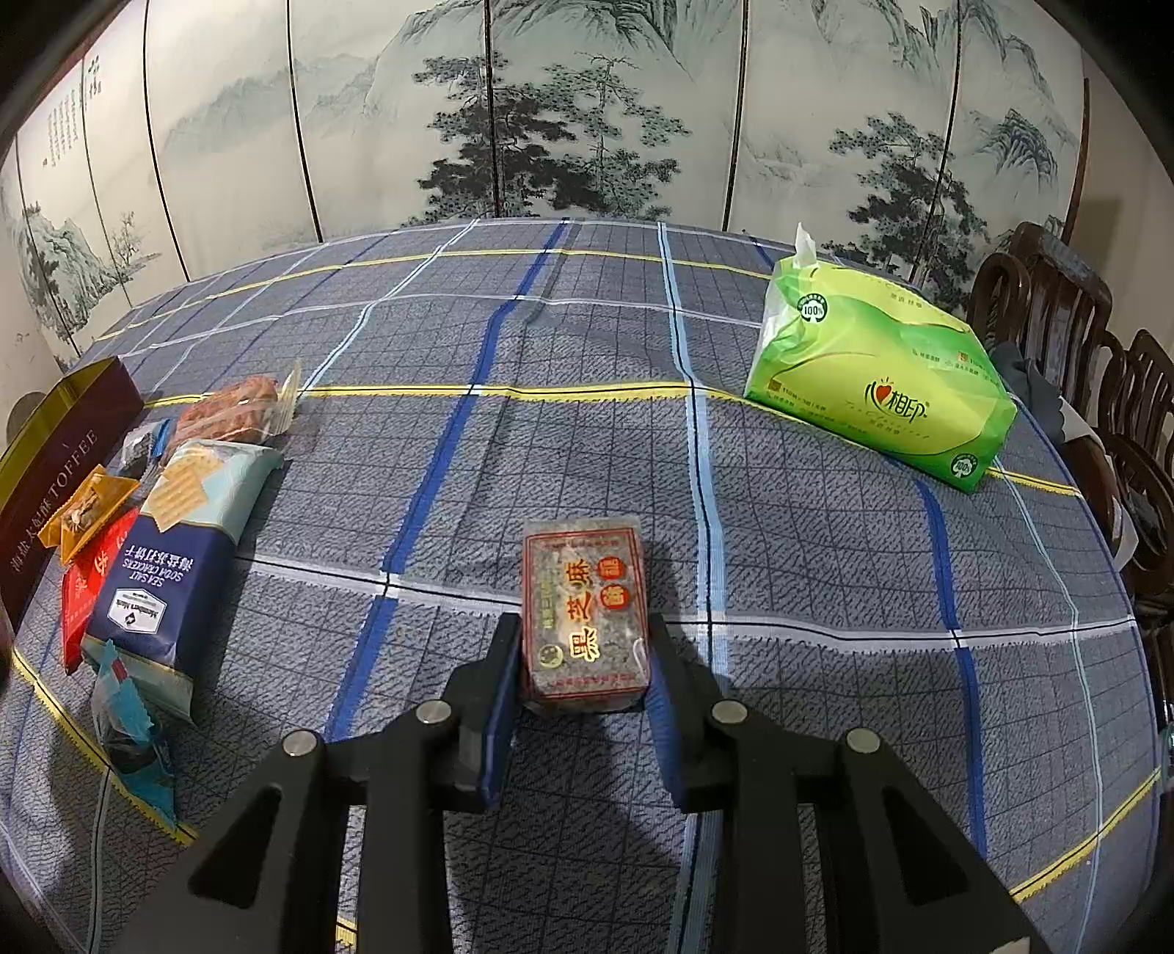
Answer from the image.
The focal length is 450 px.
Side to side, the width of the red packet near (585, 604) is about 30 mm.
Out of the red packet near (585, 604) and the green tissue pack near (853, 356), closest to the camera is the red packet.
